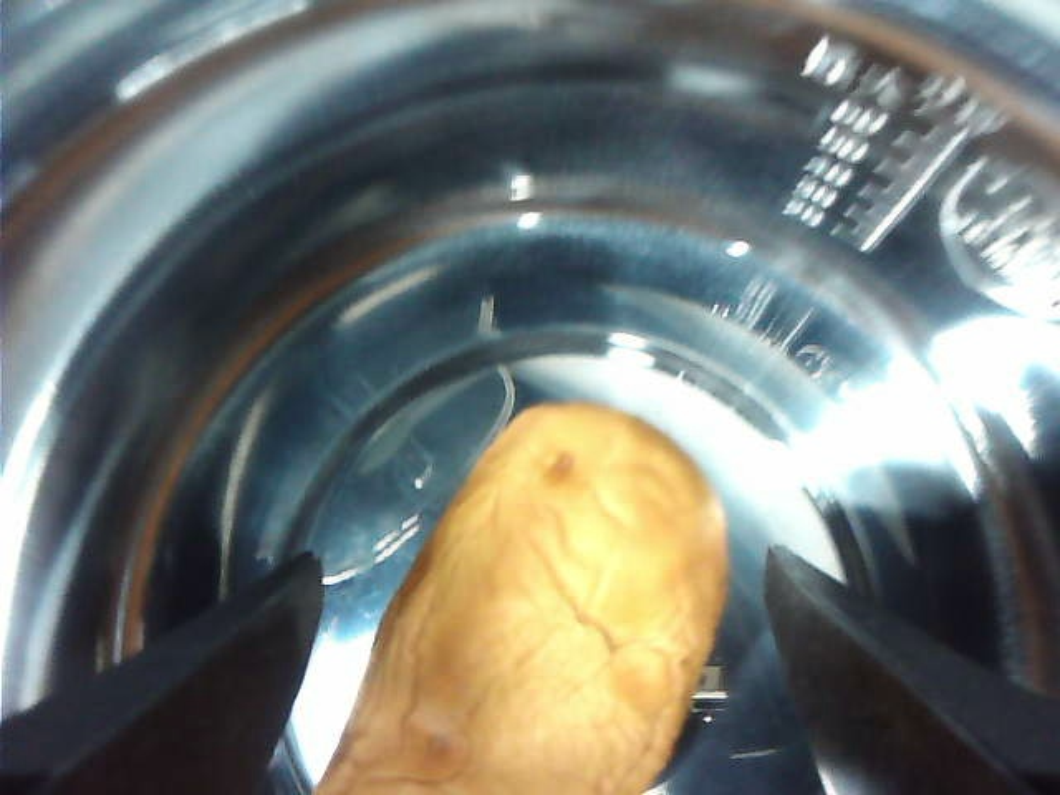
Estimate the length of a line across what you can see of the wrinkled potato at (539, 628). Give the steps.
Physical size: about 4.6 cm
Edges: (408, 578), (692, 686)
Size in pixels = sqrt((692 - 408)^2 + (686 - 578)^2) = 304 px
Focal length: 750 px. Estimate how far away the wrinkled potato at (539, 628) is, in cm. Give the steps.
Distance from the camera = focal length * physical size / size in pixels = 750 * 4.6 / 304 = 11.3 cm
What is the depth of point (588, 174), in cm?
15.2
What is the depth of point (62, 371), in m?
0.132
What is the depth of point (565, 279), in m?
0.171
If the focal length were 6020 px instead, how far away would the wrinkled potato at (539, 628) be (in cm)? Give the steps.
Distance from the camera = focal length * physical size / size in pixels = 6020 * 4.6 / 304 = 91.1 cm
